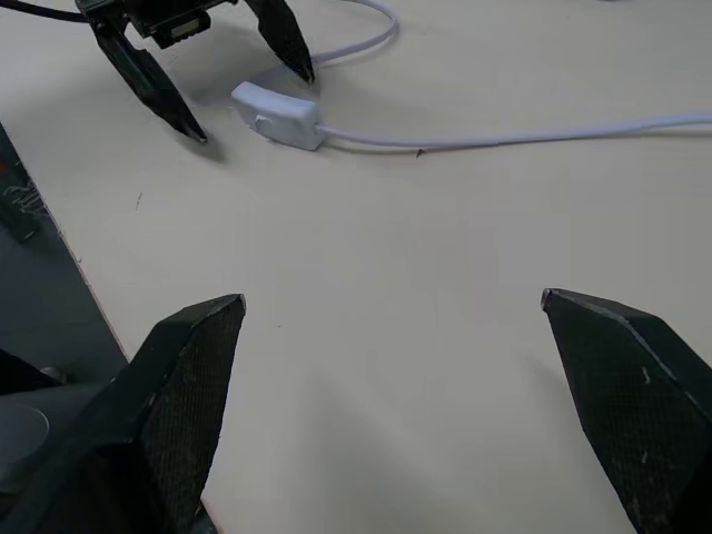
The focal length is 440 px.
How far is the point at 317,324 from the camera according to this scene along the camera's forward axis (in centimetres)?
17.6

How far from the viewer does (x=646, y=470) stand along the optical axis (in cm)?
6.6

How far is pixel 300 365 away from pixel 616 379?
114mm

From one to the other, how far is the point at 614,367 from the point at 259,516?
0.370 feet

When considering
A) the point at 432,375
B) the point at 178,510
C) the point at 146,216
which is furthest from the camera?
the point at 146,216

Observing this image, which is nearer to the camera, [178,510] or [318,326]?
[178,510]

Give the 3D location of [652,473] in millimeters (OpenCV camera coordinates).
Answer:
(45, 31, 65)

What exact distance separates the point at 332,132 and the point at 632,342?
0.648 ft

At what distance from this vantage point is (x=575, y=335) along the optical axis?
0.089 metres

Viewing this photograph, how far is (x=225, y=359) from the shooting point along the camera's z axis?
8.8cm

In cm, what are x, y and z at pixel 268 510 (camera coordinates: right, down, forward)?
(-2.5, 7.6, 13.6)

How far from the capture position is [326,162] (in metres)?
0.240

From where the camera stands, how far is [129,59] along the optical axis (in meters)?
0.227

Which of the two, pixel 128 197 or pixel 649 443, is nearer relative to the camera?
pixel 649 443

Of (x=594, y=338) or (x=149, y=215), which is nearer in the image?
(x=594, y=338)

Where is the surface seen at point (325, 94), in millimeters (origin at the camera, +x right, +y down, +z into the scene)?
(-16, -110, 278)

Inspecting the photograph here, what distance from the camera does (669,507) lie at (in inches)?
2.43

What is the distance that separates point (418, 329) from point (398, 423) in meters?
0.037

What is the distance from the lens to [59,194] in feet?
0.837

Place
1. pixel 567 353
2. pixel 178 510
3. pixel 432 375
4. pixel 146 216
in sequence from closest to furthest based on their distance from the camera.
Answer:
pixel 178 510
pixel 567 353
pixel 432 375
pixel 146 216

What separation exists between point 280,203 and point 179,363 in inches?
6.56

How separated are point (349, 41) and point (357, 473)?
283 mm

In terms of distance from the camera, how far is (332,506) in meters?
0.135
